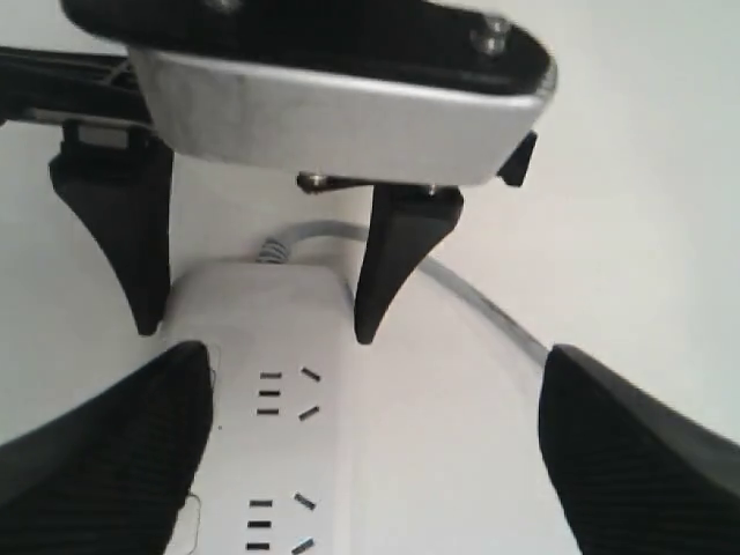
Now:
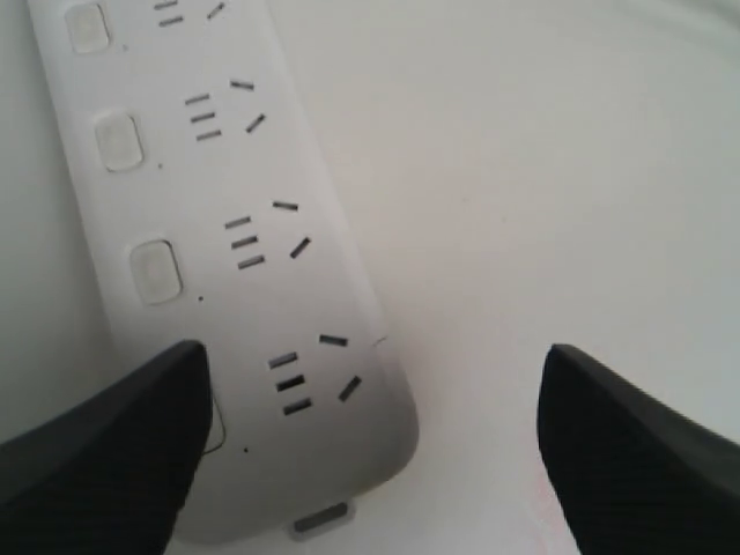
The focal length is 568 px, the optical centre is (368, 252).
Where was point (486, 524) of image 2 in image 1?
out of view
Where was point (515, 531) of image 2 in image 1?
out of view
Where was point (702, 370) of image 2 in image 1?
out of view
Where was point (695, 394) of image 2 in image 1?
out of view
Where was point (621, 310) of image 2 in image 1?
out of view
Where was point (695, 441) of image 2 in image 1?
on the gripper
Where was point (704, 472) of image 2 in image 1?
on the gripper
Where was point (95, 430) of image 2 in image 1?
on the gripper
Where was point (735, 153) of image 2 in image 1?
out of view
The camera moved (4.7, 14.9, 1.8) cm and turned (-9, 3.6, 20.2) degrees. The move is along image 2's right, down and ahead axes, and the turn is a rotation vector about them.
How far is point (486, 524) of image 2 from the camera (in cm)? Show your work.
Same point in image 1: out of view, so can't triangulate
Depth by eye ≈ 17.1 cm
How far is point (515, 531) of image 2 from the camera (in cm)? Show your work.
Same point in image 1: out of view, so can't triangulate
Depth by eye ≈ 17.0 cm
